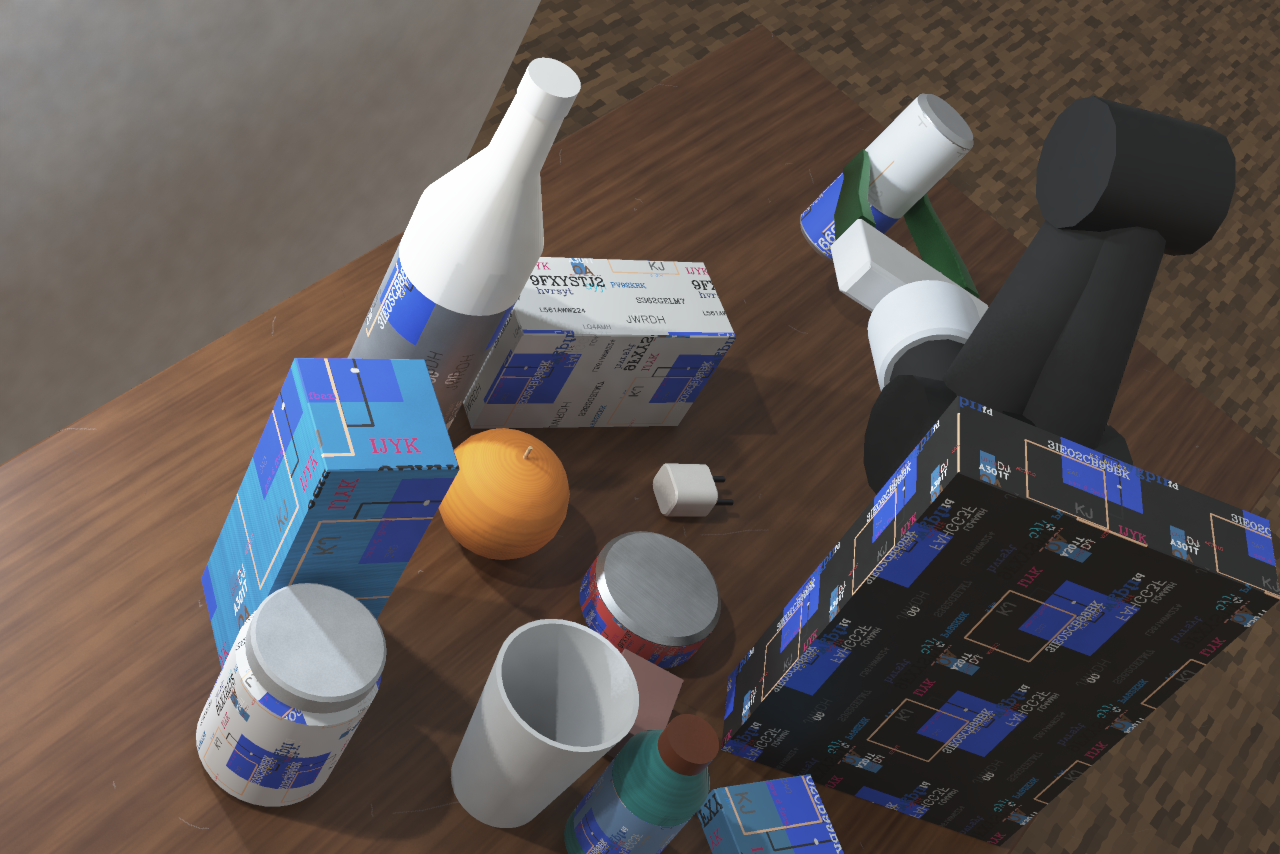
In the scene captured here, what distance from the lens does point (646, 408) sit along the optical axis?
1.310 metres

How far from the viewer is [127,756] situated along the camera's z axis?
102.0 centimetres

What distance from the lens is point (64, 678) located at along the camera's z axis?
1034 mm

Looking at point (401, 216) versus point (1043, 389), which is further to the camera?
point (401, 216)

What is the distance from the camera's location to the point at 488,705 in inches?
40.30

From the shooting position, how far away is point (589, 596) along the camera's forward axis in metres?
1.190

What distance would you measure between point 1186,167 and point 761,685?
386 mm

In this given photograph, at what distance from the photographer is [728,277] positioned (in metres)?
1.464

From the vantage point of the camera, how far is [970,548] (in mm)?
1023

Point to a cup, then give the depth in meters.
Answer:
[557,703], 1.089 meters

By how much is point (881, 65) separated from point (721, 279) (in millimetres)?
1795

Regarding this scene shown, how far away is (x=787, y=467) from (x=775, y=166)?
1.059 feet

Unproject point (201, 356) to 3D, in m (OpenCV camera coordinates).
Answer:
(-0.274, -0.044, 1.210)

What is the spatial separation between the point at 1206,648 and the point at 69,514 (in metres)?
0.640

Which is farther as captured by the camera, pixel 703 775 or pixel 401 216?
pixel 401 216

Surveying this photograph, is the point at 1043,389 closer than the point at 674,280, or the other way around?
the point at 1043,389

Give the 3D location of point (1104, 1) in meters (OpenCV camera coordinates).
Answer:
(0.864, -0.792, 3.600)

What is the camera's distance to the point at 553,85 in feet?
3.358
